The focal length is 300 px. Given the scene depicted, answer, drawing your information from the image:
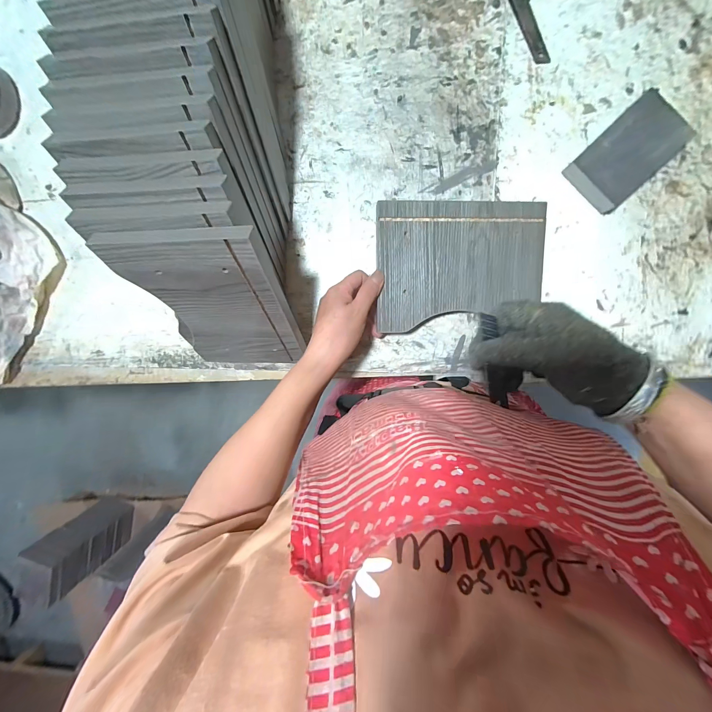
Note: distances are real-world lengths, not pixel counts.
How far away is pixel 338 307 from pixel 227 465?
0.189 metres

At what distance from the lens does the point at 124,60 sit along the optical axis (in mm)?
232

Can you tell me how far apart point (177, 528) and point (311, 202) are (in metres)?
0.370

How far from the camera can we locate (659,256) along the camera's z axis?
0.353m

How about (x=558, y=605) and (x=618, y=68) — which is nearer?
(x=558, y=605)

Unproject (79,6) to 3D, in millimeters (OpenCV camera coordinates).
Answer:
(-213, -269, 233)

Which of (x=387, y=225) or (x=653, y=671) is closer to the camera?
(x=653, y=671)

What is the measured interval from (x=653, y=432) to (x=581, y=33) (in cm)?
43.3

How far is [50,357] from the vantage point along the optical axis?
46.3 centimetres

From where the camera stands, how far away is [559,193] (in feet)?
1.174

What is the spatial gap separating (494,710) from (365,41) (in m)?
0.548

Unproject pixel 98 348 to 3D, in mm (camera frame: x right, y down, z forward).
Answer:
(-382, -12, 448)

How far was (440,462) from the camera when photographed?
15.3 cm

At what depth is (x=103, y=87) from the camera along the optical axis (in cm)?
23.9

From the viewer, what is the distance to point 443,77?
0.344m

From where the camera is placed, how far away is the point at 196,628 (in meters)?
0.137

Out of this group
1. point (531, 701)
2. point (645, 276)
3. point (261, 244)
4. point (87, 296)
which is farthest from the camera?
point (87, 296)

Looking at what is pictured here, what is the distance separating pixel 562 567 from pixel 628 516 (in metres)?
0.048

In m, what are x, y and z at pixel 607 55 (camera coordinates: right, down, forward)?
(0.281, -0.335, 0.337)

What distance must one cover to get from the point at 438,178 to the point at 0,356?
0.700 m

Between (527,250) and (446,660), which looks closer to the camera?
(446,660)

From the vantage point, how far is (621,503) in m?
0.160

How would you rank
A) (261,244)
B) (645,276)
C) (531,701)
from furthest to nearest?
1. (645,276)
2. (261,244)
3. (531,701)
